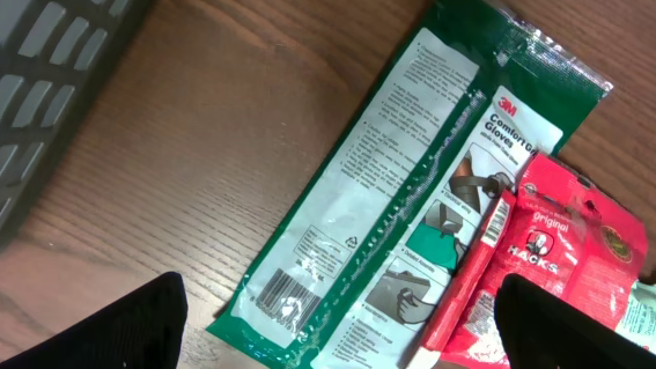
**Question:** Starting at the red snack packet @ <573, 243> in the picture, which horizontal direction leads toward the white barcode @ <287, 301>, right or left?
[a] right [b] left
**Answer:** b

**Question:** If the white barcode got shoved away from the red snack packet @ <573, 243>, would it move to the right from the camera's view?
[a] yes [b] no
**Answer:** b

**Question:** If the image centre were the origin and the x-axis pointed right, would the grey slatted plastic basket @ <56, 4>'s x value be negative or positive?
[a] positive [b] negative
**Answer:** b

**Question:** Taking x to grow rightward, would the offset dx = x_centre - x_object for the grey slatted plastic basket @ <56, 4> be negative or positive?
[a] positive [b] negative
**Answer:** a

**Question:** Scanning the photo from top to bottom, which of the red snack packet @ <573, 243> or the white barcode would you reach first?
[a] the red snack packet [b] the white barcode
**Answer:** a

